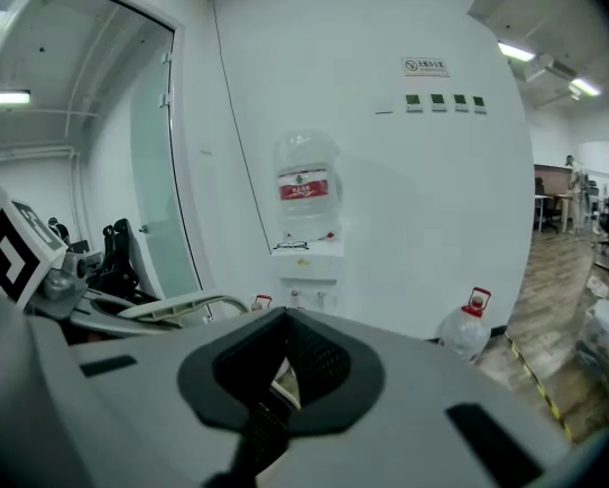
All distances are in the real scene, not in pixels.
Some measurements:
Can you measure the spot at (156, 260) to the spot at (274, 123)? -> Around 130.4 cm.
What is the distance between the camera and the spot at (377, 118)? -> Somewhere near 58.8 cm.
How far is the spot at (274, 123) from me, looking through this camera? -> 69.5 cm from the camera.
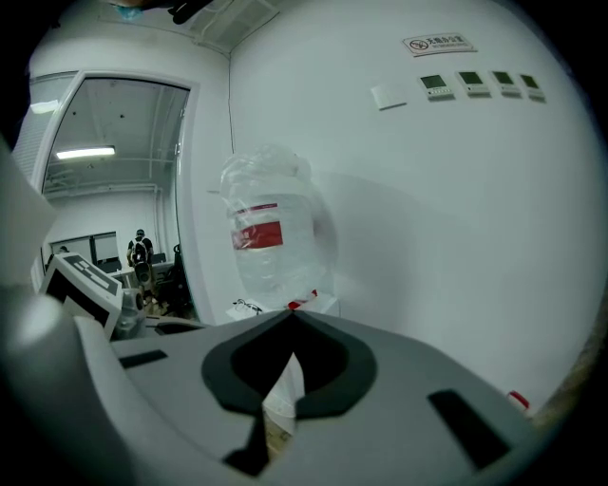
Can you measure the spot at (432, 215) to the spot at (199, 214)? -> Around 99.1 cm.
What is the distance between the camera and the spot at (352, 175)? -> Somewhere near 35.8 cm.
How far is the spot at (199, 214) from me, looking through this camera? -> 70.9 cm from the camera.
